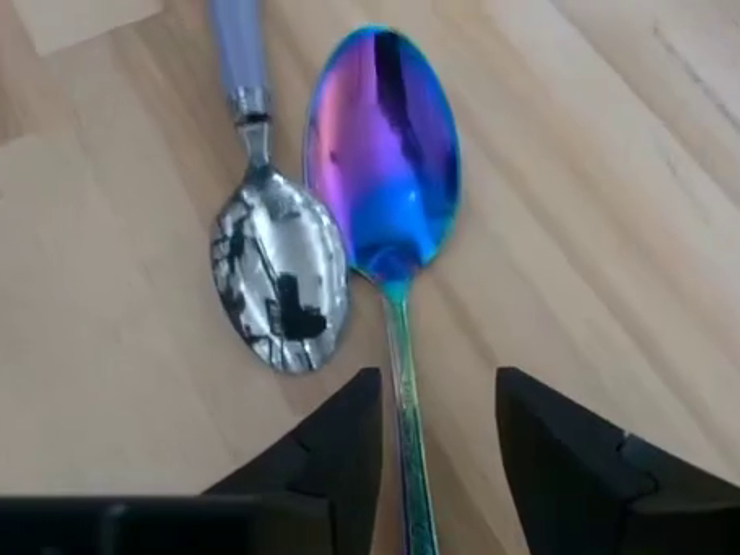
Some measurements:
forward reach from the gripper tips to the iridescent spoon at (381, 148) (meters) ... 0.048
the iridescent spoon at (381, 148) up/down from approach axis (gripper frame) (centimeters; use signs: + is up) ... 4.3
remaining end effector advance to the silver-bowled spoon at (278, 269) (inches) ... 1.2
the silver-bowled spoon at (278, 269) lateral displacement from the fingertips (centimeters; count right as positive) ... -4.0
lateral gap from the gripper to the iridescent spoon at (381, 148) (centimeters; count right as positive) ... -1.5
